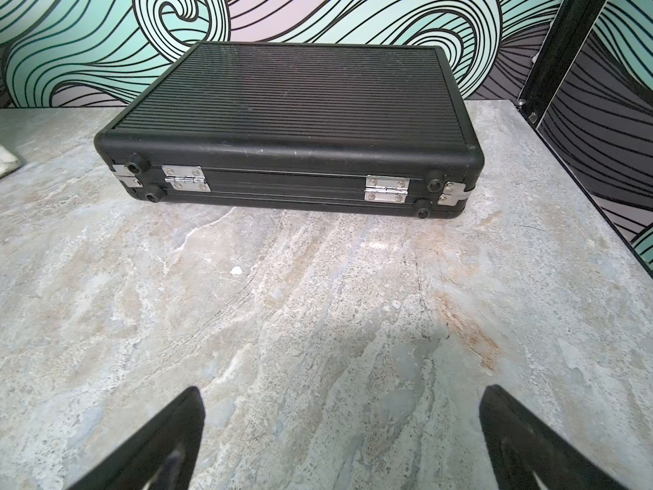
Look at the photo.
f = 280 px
Q1. Before I go further, how long is the black hard case at (x=292, y=119)?
A) 45cm B) 108cm C) 70cm D) 29cm
A1. D

